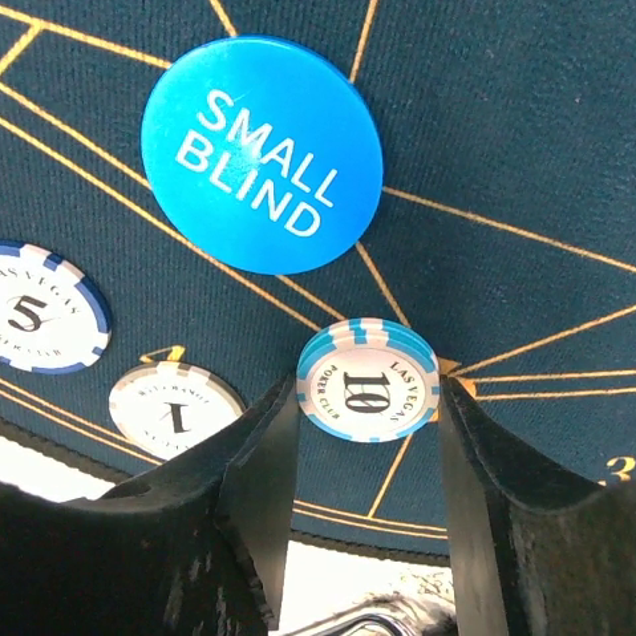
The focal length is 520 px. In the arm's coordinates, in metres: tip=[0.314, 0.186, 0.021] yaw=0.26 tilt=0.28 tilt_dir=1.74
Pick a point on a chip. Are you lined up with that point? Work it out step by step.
Chip: at (37, 316)
Going straight down, the gripper lands at: (374, 389)
Gap right in the picture ≈ -0.086 m
Gap up in the picture ≈ 0.027 m
Picture right, in the arm's axes = (cos(yaw), sin(yaw)) = (cos(0.26), sin(0.26)) = (0.966, 0.257)
Picture up, in the arm's axes = (-sin(yaw), cos(yaw)) = (-0.257, 0.966)
Move = gap right × picture right + gap up × picture up = -0.086 × (0.966, 0.257) + 0.027 × (-0.257, 0.966) = (-0.090, 0.004) m
Goal = tip + move = (0.314, 0.186) + (-0.090, 0.004) = (0.224, 0.190) m
Distance to move = √((-0.090)² + 0.004²) = 0.090 m
Lined up (within 0.02 m)? 0.090 ≥ 0.02, so no
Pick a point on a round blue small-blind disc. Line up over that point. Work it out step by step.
Round blue small-blind disc: at (262, 150)
Going straight down, the gripper lands at: (374, 389)
Gap right in the picture ≈ -0.020 m
Gap up in the picture ≈ 0.069 m
Picture right, in the arm's axes = (cos(yaw), sin(yaw)) = (cos(0.26), sin(0.26)) = (0.966, 0.257)
Picture up, in the arm's axes = (-sin(yaw), cos(yaw)) = (-0.257, 0.966)
Move = gap right × picture right + gap up × picture up = -0.020 × (0.966, 0.257) + 0.069 × (-0.257, 0.966) = (-0.037, 0.062) m
Goal = tip + move = (0.314, 0.186) + (-0.037, 0.062) = (0.277, 0.248) m
Distance to move = √((-0.037)² + 0.062²) = 0.072 m
Lined up before the move (within 0.02 m)? 0.072 ≥ 0.02, so no
